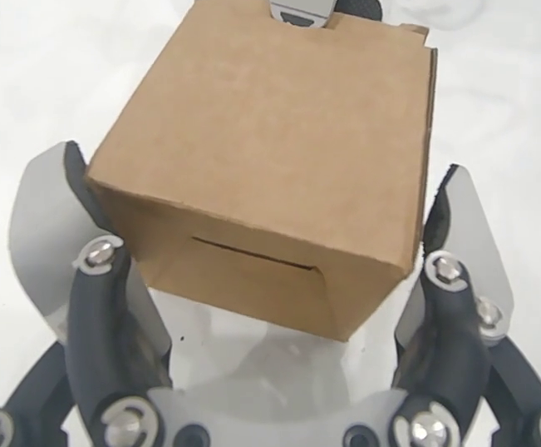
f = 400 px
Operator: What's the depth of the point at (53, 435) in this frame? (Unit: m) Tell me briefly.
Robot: 0.084 meters.
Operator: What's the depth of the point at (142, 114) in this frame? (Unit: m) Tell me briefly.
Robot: 0.102 meters.
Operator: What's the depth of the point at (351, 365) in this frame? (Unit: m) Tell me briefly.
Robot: 0.153 meters.
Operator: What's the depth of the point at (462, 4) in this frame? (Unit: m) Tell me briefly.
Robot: 0.254 meters.
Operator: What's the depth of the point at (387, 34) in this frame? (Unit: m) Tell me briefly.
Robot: 0.121 meters.
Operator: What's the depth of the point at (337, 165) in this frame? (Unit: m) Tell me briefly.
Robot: 0.096 meters.
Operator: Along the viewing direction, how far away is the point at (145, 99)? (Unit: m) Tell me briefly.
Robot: The point at (145, 99) sits about 0.105 meters away.
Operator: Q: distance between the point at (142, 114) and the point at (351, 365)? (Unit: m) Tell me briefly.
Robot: I get 0.114 meters.
